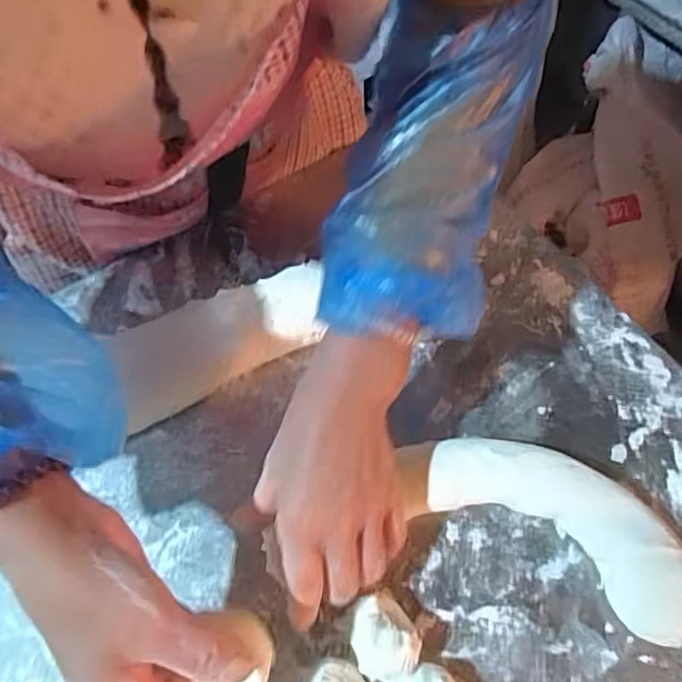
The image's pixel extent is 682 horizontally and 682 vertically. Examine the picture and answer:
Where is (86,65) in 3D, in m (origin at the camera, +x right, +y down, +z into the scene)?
(-0.105, -0.116, 0.263)

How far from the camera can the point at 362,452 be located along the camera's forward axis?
37.9 cm

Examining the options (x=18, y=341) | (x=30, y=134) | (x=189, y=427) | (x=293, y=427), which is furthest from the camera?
(x=189, y=427)

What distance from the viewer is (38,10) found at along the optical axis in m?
0.231

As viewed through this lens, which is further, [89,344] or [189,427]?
[189,427]

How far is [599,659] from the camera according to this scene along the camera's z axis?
0.399m

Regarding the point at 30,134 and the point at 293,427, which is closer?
the point at 30,134

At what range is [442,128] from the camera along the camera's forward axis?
0.335 m

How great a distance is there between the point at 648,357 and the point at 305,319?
28.7cm

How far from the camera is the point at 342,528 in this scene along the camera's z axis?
0.369 meters

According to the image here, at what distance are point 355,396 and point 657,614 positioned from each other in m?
0.243

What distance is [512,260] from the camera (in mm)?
543

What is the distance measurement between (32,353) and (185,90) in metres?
0.155

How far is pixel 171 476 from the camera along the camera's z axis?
47.2 cm

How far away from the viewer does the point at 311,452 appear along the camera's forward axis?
37.2cm

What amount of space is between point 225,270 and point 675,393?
39.5 cm

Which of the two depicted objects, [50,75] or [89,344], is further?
[89,344]

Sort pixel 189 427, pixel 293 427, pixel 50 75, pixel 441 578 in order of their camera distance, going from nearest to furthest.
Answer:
1. pixel 50 75
2. pixel 293 427
3. pixel 441 578
4. pixel 189 427

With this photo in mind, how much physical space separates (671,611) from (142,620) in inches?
12.57

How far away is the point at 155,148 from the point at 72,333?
0.364ft

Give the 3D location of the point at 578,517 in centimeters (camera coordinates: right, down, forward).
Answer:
(16.8, 12.2, 41.8)

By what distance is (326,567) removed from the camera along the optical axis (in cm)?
37.4

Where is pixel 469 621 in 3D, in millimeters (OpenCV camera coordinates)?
(88, 187, 415)
